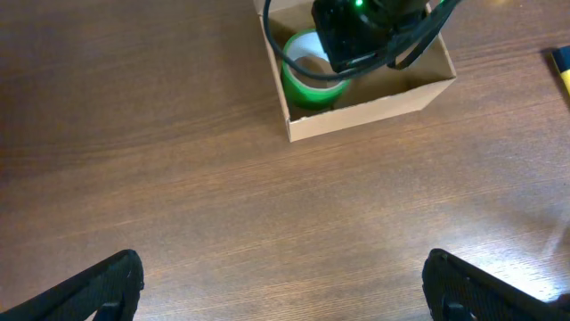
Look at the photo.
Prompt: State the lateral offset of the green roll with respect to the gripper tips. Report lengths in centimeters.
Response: Right 3cm

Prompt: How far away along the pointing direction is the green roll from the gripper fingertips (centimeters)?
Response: 31cm

